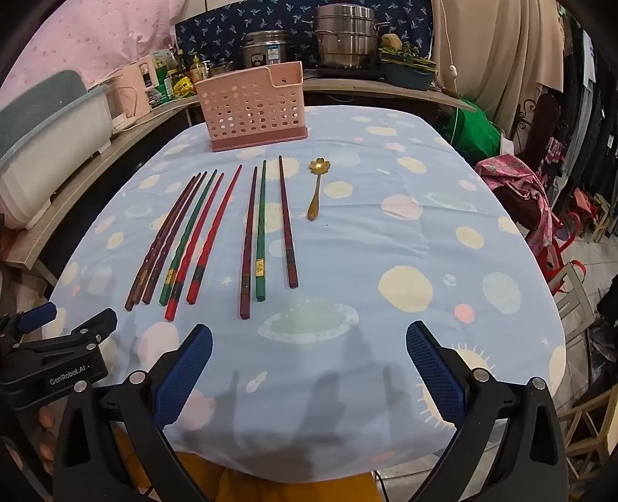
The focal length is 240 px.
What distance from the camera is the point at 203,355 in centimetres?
10.0

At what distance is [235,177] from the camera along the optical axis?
32.2 centimetres

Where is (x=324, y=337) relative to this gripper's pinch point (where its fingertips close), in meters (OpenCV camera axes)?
(0.009, 0.021, 0.042)

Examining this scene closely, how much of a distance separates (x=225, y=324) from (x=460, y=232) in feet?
0.84

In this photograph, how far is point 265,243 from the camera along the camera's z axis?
0.24m

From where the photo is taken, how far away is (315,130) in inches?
16.76

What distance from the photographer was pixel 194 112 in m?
0.77

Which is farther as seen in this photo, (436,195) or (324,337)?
(436,195)

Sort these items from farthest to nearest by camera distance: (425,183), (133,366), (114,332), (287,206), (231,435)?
(425,183)
(287,206)
(114,332)
(133,366)
(231,435)

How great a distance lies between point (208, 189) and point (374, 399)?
1.064 ft

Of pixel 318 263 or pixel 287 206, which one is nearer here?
pixel 318 263

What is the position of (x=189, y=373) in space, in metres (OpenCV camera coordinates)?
(-0.051, 0.048, 0.083)

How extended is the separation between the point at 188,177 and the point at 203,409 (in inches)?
13.75

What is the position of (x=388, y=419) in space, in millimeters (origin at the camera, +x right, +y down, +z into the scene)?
(52, 107, 128)

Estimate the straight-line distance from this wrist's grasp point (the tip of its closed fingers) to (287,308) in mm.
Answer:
63

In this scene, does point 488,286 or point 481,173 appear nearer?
point 488,286

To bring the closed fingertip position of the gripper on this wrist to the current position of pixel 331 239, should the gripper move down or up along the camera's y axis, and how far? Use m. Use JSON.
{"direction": "up", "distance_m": 0.056}

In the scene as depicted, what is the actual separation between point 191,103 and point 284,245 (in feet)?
2.38

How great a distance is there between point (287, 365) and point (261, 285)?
7.1 cm

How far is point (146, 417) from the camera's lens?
46 mm

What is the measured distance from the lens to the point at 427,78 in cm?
65.8

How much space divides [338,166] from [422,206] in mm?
133

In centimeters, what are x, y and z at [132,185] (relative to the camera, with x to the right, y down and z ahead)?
(-35.9, -14.9, 36.6)

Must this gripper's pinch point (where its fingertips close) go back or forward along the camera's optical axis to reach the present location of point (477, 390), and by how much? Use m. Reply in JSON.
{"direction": "back", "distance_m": 0.072}

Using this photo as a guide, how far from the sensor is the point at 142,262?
232 millimetres

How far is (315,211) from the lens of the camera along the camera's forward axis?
0.26 m

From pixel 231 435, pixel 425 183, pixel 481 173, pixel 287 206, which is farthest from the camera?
pixel 481 173
